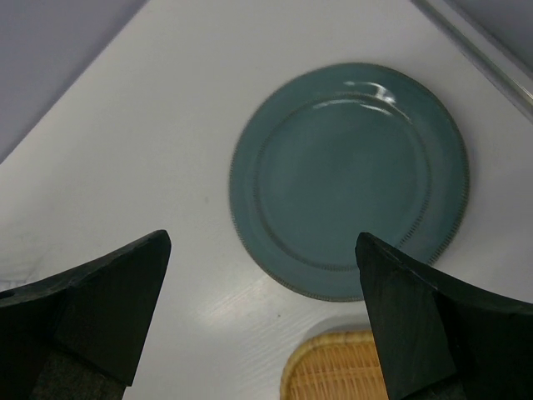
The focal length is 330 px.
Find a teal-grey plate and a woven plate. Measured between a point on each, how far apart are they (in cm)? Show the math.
Teal-grey plate: pixel (352, 150), depth ≈ 30.9 cm
Woven plate: pixel (336, 366), depth ≈ 28.6 cm
Offset in the image plane ≈ 19.4 cm
Depth offset = 30.9 - 28.6 = 2.3 cm
Distance = √(offset in the image plane² + depth offset²) = √(19.4² + 2.3²) = 19.5 cm
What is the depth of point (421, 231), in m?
0.274
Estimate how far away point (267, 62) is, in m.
0.363
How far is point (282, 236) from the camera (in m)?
0.325
